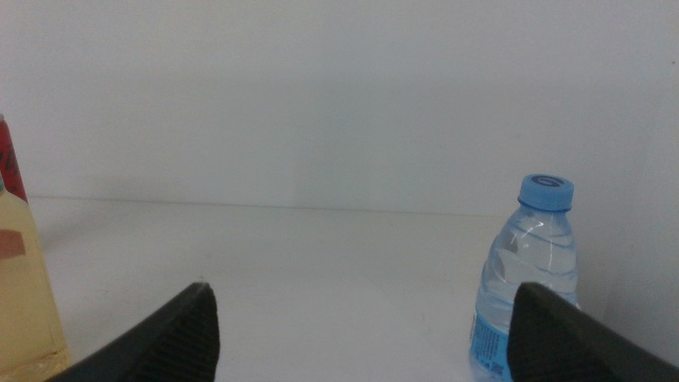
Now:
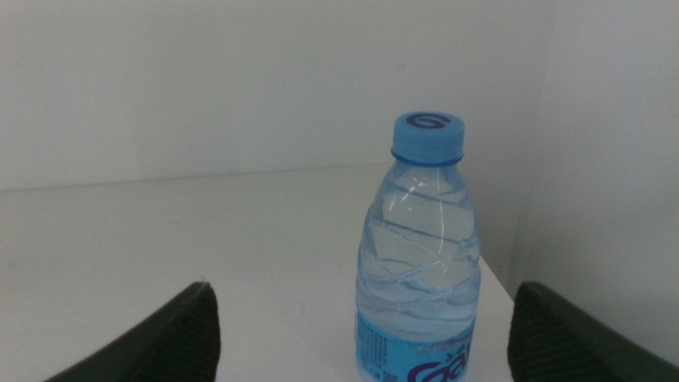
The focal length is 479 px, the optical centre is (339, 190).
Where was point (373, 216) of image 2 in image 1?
[499, 245]
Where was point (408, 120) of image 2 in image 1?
[533, 179]
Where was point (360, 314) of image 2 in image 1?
[479, 316]
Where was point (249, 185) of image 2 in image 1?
[377, 220]
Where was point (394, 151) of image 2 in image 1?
[520, 199]
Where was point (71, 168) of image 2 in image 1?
[244, 190]
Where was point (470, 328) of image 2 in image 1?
hidden
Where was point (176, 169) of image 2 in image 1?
[320, 200]
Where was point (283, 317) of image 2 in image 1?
[408, 322]
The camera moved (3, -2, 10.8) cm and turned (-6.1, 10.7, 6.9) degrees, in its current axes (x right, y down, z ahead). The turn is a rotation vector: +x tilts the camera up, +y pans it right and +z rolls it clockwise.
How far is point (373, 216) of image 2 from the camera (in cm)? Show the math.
In image 1: (499, 245)
Lens distortion: small
With the camera's turn undone = (499, 245) rotated by (6.1, -10.7, -6.9) degrees = (406, 179)
Parallax in y = 179 - 216 = -37 px
Pixels from centre = 179 - 190 = -11 px
Depth = (focal length * move down - pixels from centre * move ahead) / parallax = (479 * (-2) - (-11) * 10.8) / (-37) = (-958 - (-118.8)) / (-37) = -839.2 / (-37) = 22.7 cm
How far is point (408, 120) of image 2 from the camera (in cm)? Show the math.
In image 1: (533, 179)
Lens distortion: small
With the camera's turn undone = (533, 179) rotated by (6.1, -10.7, -6.9) degrees = (431, 113)
Parallax in x = 431 - 408 = 23 px
Pixels from centre = 431 - 339 = 92 px
Depth = (focal length * move right - pixels from centre * move ahead) / parallax = (479 * 3 - 92 * 10.8) / 23 = (1437 - 993.6) / 23 = 443.4 / 23 = 19.3 cm
